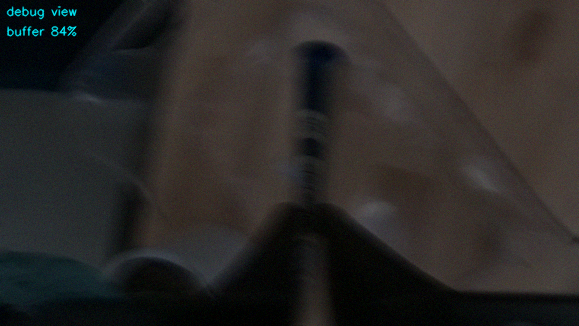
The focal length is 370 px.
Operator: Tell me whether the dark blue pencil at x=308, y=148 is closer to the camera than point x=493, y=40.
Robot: yes
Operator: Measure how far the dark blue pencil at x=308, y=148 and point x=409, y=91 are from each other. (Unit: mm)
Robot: 196 mm
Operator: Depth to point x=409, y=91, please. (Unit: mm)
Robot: 256 mm
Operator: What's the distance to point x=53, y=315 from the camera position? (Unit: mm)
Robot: 34 mm
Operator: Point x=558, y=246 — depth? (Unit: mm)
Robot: 239 mm
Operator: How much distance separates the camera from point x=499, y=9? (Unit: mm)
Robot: 238 mm
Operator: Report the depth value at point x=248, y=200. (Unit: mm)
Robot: 293 mm
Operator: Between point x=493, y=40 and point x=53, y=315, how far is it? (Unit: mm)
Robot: 274 mm
